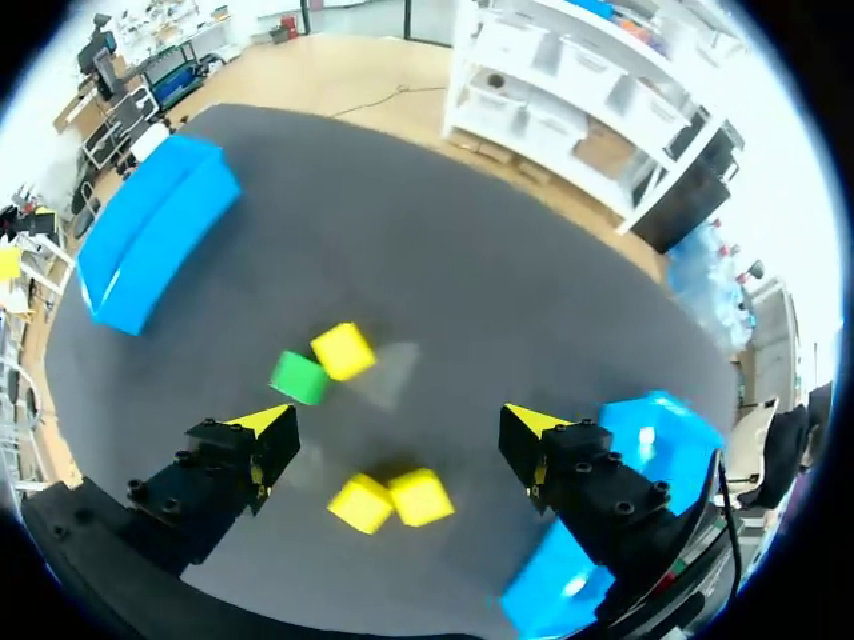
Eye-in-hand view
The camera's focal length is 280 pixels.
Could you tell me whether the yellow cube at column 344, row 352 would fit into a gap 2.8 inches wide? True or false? true
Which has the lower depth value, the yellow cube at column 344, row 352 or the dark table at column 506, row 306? The yellow cube, I think.
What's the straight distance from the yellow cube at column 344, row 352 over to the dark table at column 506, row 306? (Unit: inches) Best guess: 5.4 inches.
